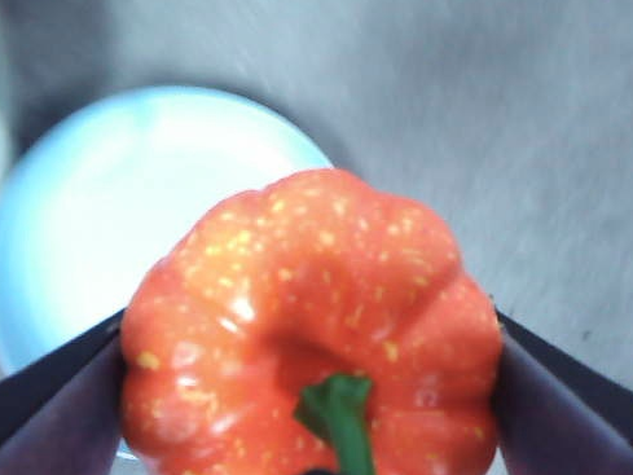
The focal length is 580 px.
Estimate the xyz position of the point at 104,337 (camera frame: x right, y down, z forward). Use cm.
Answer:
(-4.0, 1.9, 11.1)

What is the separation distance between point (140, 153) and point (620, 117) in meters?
0.30

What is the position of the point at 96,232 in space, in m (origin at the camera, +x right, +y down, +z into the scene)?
(-0.125, -0.003, 0.330)

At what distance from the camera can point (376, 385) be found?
0.344 feet

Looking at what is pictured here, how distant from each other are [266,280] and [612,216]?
348mm

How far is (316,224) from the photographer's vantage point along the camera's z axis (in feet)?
0.35

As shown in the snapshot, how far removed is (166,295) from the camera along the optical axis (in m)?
0.10

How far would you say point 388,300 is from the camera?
10.4 cm

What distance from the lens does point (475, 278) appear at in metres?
0.37

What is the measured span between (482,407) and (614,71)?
0.34 meters

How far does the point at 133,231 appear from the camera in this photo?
1.094 ft

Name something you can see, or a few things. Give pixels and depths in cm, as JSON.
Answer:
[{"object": "pumpkin", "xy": [313, 346], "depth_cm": 10.4}, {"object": "blue plate", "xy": [132, 221], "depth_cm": 33.3}]

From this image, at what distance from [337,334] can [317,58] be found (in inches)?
10.84

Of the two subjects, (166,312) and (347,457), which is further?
(166,312)

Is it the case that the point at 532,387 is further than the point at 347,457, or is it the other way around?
the point at 532,387

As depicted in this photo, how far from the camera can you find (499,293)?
0.37 metres

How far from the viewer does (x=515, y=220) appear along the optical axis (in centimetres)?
37.4

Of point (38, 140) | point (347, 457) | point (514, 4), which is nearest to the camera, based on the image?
point (347, 457)
